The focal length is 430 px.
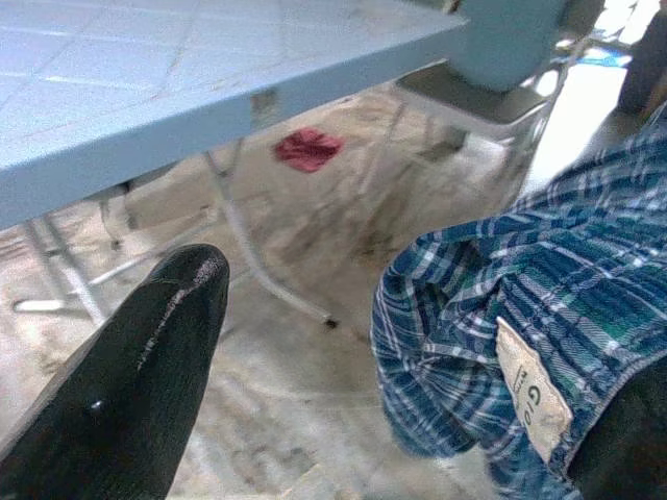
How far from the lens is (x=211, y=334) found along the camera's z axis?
0.089m

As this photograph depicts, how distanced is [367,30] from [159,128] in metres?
0.321

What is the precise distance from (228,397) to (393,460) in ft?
1.220

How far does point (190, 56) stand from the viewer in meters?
0.435

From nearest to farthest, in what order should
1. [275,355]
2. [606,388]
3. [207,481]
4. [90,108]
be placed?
[606,388]
[90,108]
[207,481]
[275,355]

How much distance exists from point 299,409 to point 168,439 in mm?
904

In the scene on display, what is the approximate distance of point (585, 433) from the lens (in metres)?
0.068

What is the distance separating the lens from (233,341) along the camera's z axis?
1.018 metres

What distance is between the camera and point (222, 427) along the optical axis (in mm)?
880

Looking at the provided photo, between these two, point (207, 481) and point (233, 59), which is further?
point (207, 481)

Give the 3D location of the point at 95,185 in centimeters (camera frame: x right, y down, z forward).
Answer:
(-18.1, -4.8, 31.6)

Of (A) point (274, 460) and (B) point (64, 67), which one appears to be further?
(A) point (274, 460)

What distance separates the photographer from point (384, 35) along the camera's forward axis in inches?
20.65

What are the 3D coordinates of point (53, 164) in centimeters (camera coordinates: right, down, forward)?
(-19.6, -5.9, 29.2)

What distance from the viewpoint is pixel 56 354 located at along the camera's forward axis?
96.5 centimetres

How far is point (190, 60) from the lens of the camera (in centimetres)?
42.6

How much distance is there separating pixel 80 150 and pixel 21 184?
0.044 metres

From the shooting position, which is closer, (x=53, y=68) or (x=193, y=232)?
(x=53, y=68)

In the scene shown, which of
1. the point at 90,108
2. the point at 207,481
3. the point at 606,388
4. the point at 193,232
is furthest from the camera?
the point at 193,232

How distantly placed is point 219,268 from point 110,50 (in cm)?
44.7

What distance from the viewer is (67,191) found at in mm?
303

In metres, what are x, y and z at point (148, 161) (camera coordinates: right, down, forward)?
(-0.152, -0.070, 0.340)

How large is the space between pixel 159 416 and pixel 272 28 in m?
0.540
